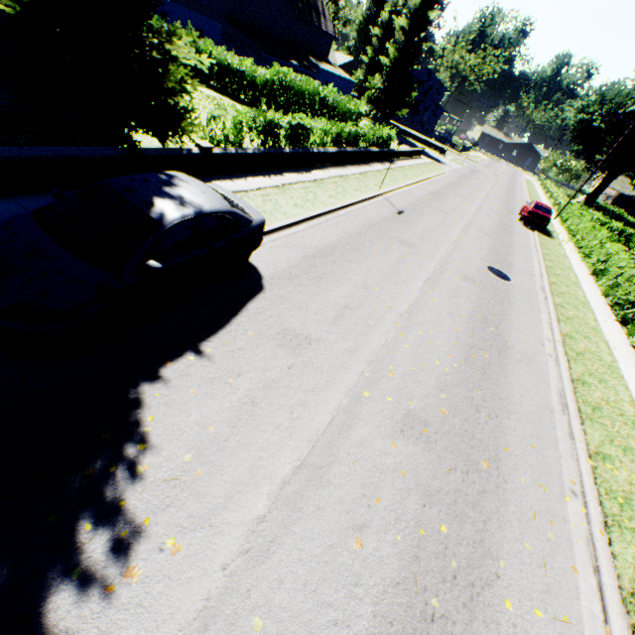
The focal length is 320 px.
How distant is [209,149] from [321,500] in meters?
10.3

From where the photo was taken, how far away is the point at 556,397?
777cm

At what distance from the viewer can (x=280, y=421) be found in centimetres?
471

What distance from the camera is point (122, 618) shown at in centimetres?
276

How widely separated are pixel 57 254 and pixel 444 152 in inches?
1957

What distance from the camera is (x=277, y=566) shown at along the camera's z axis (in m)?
3.40

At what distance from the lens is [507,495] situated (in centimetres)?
510

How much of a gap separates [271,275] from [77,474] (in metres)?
5.15

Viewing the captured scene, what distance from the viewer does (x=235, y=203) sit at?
21.6ft

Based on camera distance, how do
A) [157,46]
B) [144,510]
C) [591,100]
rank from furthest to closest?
1. [591,100]
2. [157,46]
3. [144,510]

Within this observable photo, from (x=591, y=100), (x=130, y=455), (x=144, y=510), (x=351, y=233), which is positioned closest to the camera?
(x=144, y=510)

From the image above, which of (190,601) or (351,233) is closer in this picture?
(190,601)

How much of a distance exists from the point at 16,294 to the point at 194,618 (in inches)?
157

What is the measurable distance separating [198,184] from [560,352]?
35.1 feet

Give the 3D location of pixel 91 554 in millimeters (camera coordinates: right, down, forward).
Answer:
(-2124, 2227, 2988)

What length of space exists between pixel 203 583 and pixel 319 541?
4.24 feet

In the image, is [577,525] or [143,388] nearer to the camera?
[143,388]

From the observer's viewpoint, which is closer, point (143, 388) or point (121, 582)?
point (121, 582)

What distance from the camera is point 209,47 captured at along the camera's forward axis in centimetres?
2248

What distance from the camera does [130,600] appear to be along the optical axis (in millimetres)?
2850

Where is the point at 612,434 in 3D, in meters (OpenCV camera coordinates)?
(6.69, 2.64, 7.20)

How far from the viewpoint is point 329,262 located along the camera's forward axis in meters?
9.02

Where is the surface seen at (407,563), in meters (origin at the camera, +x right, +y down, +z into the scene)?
(1.09, 2.98, 3.85)
